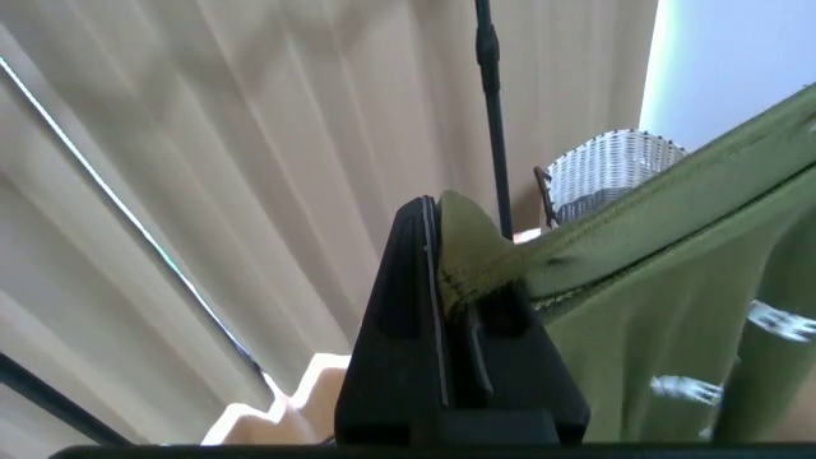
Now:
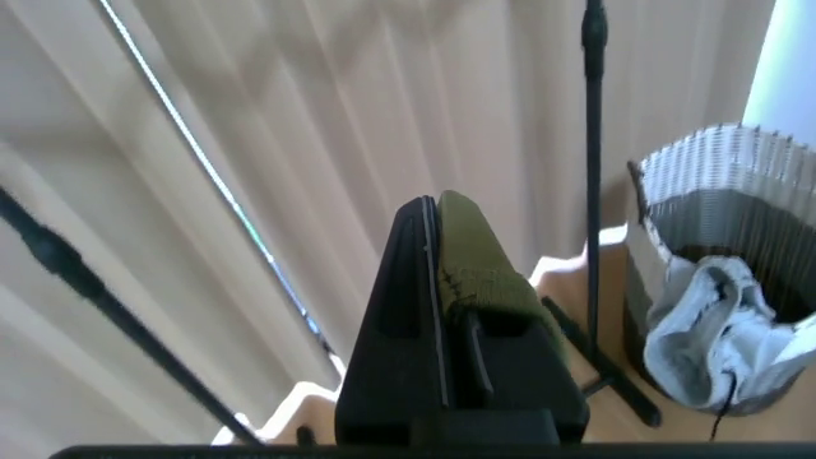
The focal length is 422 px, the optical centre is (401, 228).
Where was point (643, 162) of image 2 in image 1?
[550, 166]
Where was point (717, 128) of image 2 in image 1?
[613, 132]
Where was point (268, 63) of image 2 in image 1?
[169, 82]
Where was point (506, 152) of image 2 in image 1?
[425, 162]
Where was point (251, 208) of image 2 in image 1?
[162, 232]
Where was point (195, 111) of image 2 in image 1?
[89, 135]
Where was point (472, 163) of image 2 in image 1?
[393, 174]
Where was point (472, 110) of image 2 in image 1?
[388, 123]
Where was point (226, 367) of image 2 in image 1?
[148, 400]
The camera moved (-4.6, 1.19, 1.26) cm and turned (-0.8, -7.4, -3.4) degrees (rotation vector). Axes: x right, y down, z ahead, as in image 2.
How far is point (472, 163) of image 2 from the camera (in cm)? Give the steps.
Match in image 1: (393, 174)
Lens distortion: small
Corrected for the turn = (393, 174) rotated by (0.8, 7.4, 3.4) degrees = (451, 169)
Shift in x = 451 - 472 = -21 px
Pixels from centre = 451 - 401 = 50 px
Depth = (focal length * move right - pixels from centre * move ahead) / shift = (422 * (-4.6) - 50 * 1.26) / (-21) = (-1941.2 - 63) / (-21) = -2004.2 / (-21) = 95.4 cm
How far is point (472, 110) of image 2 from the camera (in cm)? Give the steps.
Match in image 1: (388, 123)
Lens distortion: small
Corrected for the turn = (388, 123) rotated by (0.8, 7.4, 3.4) degrees = (449, 117)
Shift in x = 449 - 472 = -23 px
Pixels from centre = 449 - 401 = 48 px
Depth = (focal length * move right - pixels from centre * move ahead) / shift = (422 * (-4.6) - 48 * 1.26) / (-23) = (-1941.2 - 60.48) / (-23) = -2001.68 / (-23) = 87.0 cm
